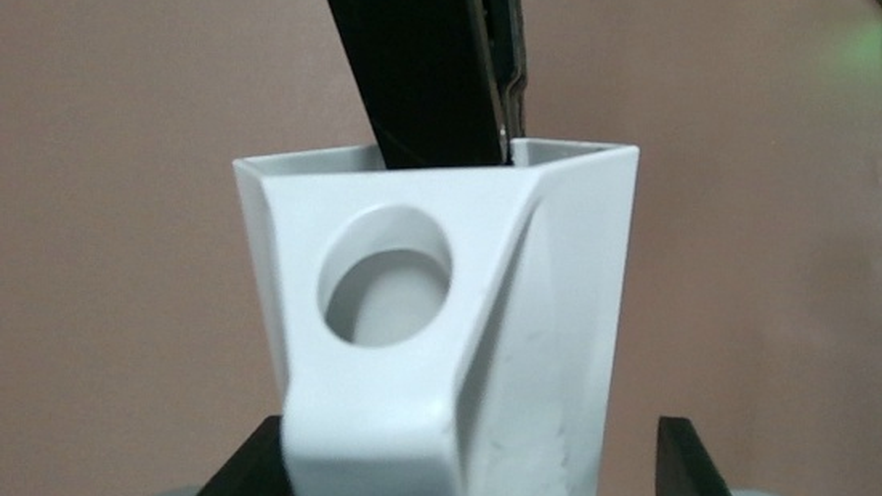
What move in the gripper's own frame would carry the fingertips to the cup seen at x=449, y=376?
left by 0mm, up by 43mm, back by 62mm
